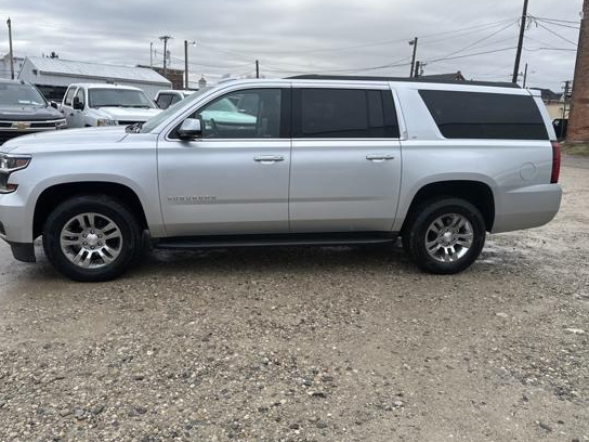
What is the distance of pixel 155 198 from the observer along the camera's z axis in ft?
15.6

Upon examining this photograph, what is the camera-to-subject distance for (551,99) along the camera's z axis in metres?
69.7

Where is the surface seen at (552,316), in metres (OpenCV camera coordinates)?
(2.17, 0.80, 4.57)

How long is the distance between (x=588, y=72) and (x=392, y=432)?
30.6 meters

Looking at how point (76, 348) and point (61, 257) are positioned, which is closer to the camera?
point (76, 348)

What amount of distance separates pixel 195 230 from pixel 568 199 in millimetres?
8452

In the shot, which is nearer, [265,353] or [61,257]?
[265,353]

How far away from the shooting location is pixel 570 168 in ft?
57.5

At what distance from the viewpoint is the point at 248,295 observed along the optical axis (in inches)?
186

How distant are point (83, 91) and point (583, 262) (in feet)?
34.4

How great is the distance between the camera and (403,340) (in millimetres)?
3965

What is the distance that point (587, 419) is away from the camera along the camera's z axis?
311 cm

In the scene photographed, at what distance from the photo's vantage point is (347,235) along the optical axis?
5.27m

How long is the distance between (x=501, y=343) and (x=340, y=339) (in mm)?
1192

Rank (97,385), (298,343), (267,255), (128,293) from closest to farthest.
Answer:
(97,385) → (298,343) → (128,293) → (267,255)

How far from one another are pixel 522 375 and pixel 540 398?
10.6 inches

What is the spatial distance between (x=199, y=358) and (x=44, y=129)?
853 cm

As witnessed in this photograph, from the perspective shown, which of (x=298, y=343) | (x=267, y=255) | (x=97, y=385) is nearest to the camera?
(x=97, y=385)

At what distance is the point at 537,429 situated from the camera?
2984 mm

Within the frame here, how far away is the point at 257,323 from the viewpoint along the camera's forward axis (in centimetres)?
416

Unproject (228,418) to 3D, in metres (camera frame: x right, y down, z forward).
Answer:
(-0.36, 1.09, 2.96)

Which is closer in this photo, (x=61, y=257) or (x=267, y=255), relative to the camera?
(x=61, y=257)

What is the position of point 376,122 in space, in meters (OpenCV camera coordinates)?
(0.78, -0.94, 5.13)
